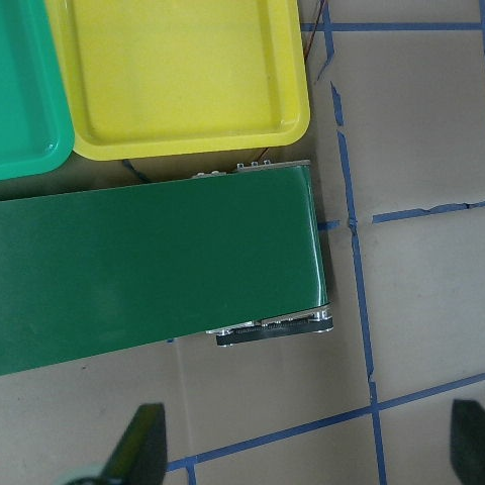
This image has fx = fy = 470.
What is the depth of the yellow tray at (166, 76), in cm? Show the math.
True size ~ 25.2 cm
Opposite edges: (64, 81), (303, 61)
Size in the image = sqrt((303 - 64)**2 + (81 - 61)**2) = 240 px
Depth = focal length * true size / size in the image = 470 * 25.2 / 240 = 49.4 cm
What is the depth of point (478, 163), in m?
0.641
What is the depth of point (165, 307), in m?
0.445
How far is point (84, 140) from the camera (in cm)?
45.9
